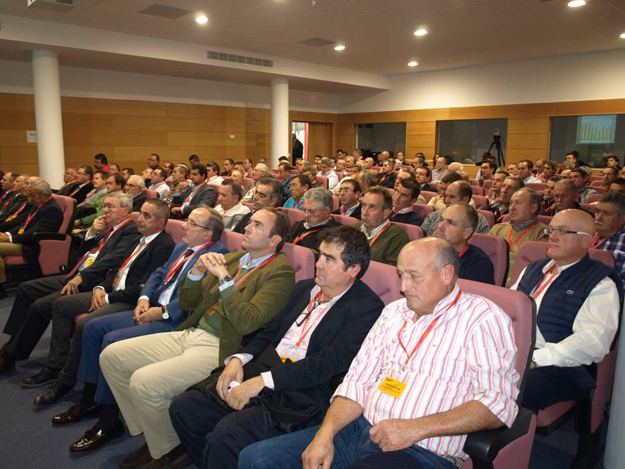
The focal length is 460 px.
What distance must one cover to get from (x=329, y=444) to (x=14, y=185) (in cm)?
655

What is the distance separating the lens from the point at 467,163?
512 inches

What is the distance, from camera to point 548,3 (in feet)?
21.7

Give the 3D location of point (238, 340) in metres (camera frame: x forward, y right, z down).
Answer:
(2.24, -0.36, 0.52)

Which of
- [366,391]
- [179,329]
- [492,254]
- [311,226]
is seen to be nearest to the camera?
[366,391]

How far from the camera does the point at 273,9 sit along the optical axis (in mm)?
6977

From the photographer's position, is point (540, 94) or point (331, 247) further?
point (540, 94)

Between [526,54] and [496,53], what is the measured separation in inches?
27.9

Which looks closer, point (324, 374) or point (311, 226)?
point (324, 374)

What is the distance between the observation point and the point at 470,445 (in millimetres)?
1411

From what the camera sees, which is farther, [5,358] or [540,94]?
[540,94]

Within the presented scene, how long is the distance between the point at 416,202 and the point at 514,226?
159 cm

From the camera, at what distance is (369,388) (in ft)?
5.69

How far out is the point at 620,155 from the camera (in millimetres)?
10484

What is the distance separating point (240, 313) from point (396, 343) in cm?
74

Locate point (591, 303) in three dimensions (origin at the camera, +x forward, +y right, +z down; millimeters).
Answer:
(2033, 1234, 307)

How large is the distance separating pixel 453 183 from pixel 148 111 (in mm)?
9501

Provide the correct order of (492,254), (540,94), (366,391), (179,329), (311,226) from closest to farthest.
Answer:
(366,391)
(179,329)
(492,254)
(311,226)
(540,94)

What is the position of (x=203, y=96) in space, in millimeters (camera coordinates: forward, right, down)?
(12602, -2978, -3796)

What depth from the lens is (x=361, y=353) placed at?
176 centimetres

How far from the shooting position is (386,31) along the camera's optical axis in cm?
829

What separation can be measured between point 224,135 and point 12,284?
29.2ft

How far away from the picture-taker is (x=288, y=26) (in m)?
8.00
